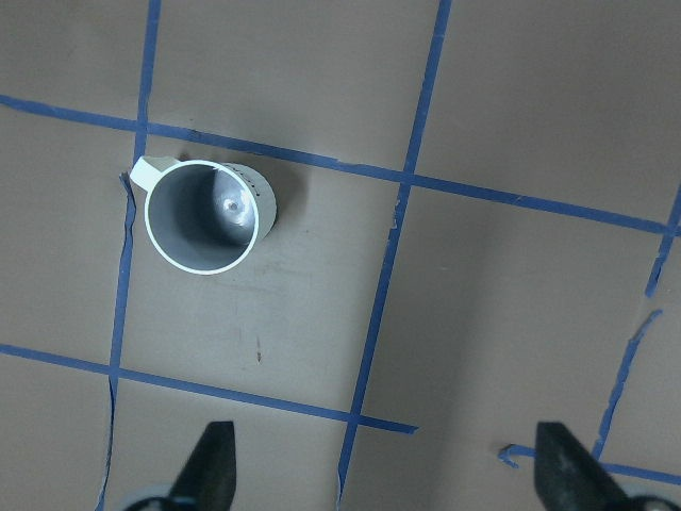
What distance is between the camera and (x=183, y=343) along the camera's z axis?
0.476 metres

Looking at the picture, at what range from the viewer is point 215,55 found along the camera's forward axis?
42.4cm

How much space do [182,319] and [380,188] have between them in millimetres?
225

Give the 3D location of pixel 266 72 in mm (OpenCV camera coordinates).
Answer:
(-68, -157, 425)

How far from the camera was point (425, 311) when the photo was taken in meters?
0.461

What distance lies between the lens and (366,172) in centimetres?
43.8

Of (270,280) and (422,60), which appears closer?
(422,60)

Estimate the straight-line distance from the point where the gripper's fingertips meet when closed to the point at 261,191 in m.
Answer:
0.275

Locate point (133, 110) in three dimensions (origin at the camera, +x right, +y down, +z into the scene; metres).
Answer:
(-0.187, -0.128, 0.435)

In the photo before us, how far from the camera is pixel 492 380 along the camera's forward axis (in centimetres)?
47.2

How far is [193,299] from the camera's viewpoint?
1.533 ft

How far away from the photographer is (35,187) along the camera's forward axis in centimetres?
45.1

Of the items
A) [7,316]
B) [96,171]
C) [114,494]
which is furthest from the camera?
[114,494]

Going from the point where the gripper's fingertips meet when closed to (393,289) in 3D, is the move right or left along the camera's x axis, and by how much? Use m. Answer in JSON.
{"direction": "right", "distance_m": 0.033}

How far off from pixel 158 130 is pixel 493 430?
16.65 inches

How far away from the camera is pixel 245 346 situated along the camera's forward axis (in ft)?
1.556

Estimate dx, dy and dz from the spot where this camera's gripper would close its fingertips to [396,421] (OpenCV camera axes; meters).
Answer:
(0.038, 0.105, 0.323)

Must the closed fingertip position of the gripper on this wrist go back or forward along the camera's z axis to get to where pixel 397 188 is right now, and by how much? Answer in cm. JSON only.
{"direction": "forward", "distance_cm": 27.9}

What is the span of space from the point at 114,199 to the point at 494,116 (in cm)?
34.8

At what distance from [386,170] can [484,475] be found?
0.317 metres

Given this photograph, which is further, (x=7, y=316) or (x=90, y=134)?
(x=7, y=316)

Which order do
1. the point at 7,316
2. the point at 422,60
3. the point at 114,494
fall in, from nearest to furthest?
1. the point at 422,60
2. the point at 7,316
3. the point at 114,494

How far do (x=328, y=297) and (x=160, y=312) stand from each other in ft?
0.531

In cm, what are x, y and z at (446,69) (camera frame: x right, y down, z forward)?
(8.6, -15.7, 41.9)

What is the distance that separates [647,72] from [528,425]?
0.335 m

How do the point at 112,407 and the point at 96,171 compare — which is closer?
the point at 96,171

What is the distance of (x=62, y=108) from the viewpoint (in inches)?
17.18
